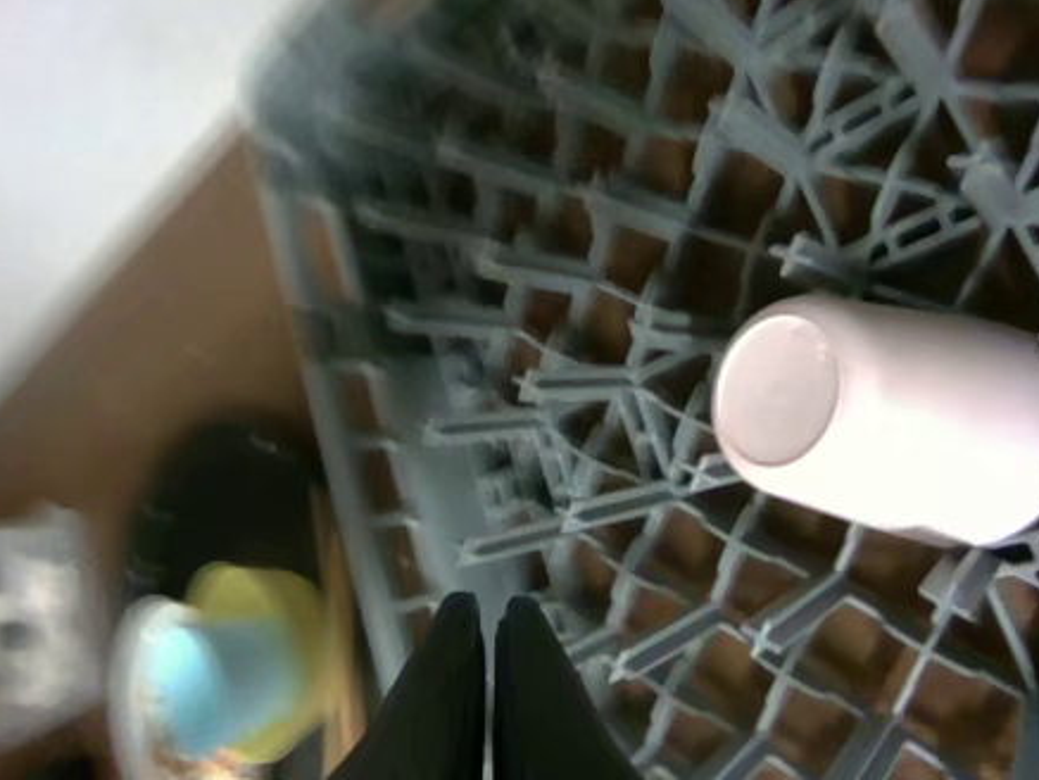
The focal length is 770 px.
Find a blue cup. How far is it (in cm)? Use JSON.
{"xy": [222, 664], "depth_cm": 43.8}
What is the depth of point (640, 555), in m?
0.352
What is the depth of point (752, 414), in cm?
22.6
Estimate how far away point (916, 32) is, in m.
0.285
